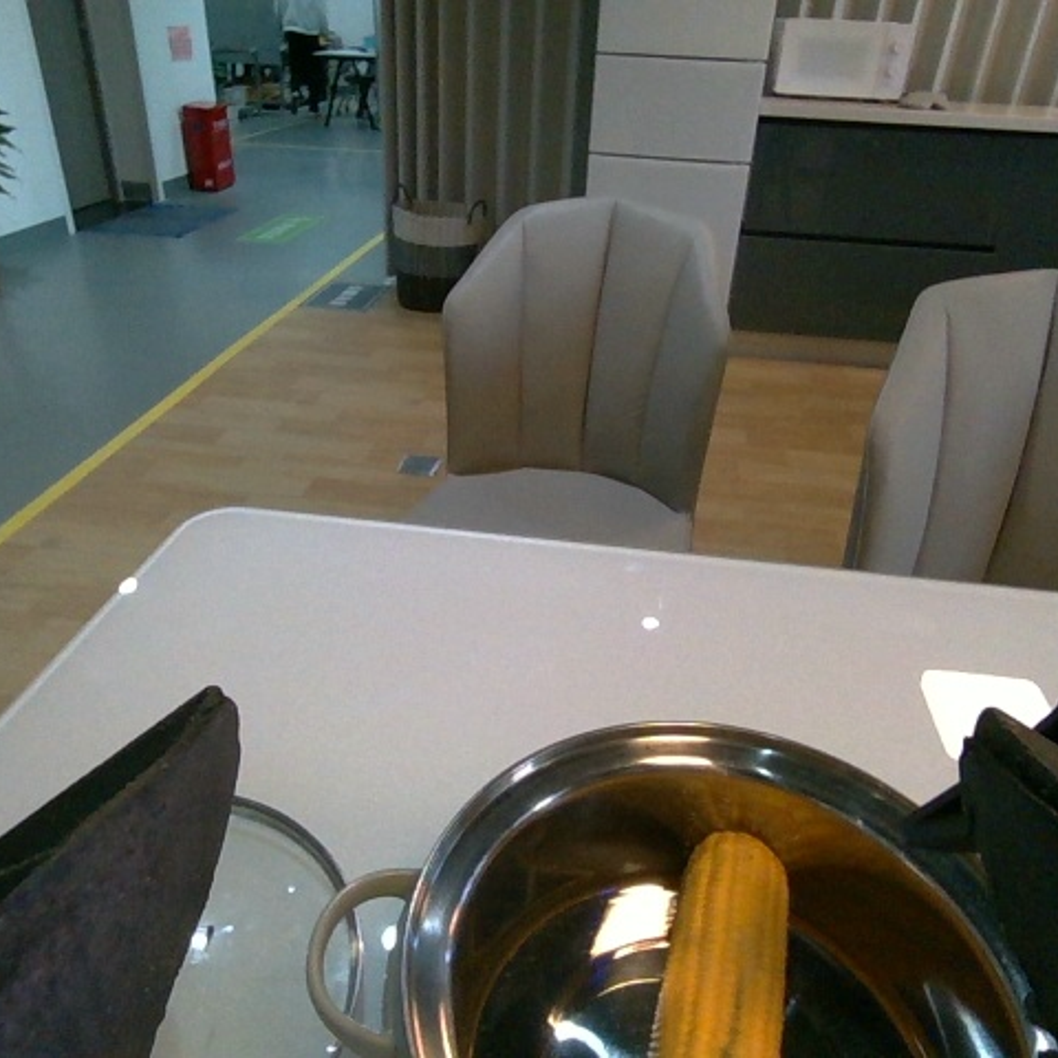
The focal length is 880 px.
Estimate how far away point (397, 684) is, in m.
0.650
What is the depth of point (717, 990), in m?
0.325
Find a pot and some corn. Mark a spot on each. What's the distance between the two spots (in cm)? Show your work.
Pot: pixel (474, 884), depth ~ 34.3 cm
Corn: pixel (719, 948), depth ~ 34.1 cm
Difference across the image ~ 9.8 cm
Depth difference = 34.3 - 34.1 = 0.2 cm
Straight-line distance = sqrt(difference across the image**2 + depth difference**2) = sqrt(9.8**2 + 0.2**2) = 9.8 cm
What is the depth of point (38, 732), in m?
0.591
